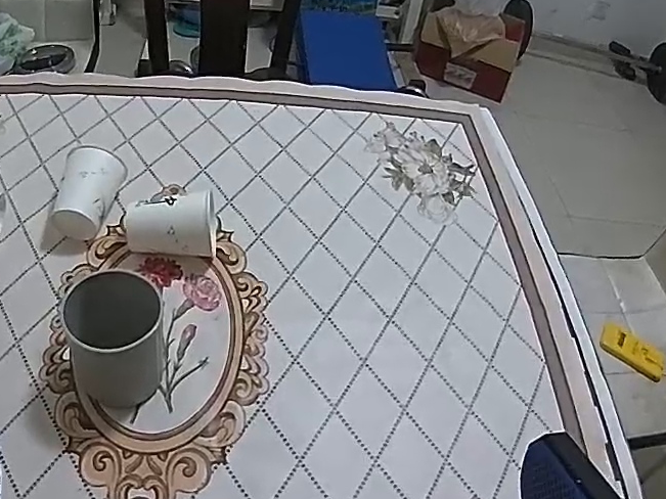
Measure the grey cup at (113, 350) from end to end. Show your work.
Physical size: about 12.1 cm
Edges: (109, 270), (117, 406)
Apparent size = sqrt((117 - 109)^2 + (406 - 270)^2) = 136 px
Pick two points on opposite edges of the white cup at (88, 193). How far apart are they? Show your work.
Physical size: about 10.3 cm
Edges: (75, 238), (101, 150)
Apparent size = sqrt((101 - 75)^2 + (238 - 150)^2) = 92 px
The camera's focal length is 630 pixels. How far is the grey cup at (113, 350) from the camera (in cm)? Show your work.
Distance from the camera = focal length * physical size / apparent size = 630 * 12.1 / 136 = 56.1 cm
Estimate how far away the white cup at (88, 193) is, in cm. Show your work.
Distance from the camera = focal length * physical size / apparent size = 630 * 10.3 / 92 = 70.5 cm
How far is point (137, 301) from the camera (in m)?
0.535
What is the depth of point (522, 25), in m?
2.292
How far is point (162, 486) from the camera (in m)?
0.510
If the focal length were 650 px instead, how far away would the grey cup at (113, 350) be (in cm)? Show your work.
Distance from the camera = focal length * physical size / apparent size = 650 * 12.1 / 136 = 57.8 cm
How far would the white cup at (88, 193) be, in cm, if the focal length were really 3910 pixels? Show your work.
Distance from the camera = focal length * physical size / apparent size = 3910 * 10.3 / 92 = 437.8 cm
